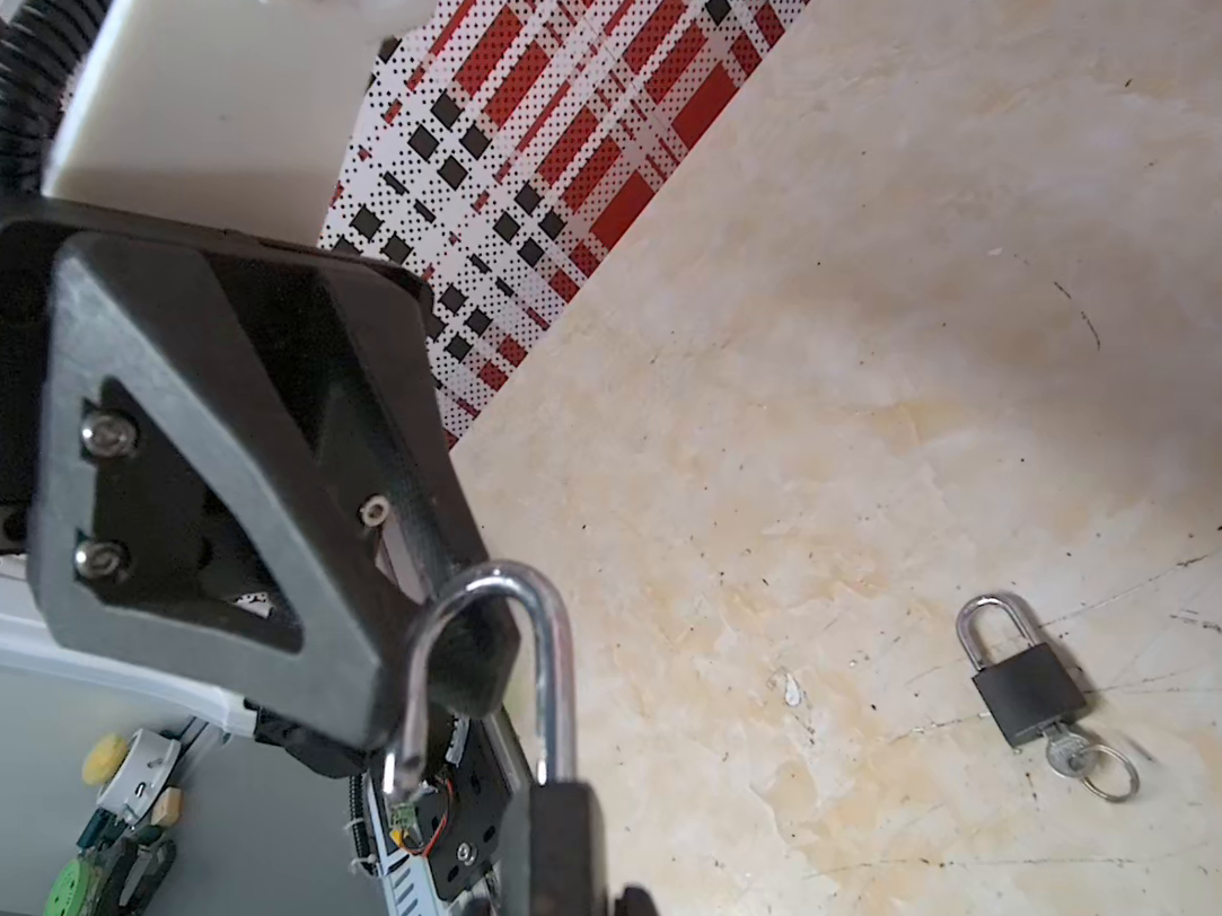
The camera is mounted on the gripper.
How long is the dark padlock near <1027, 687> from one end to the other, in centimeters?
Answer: It's 6.1 centimeters long.
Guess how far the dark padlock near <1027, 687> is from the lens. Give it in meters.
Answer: I'd say 0.301 meters.
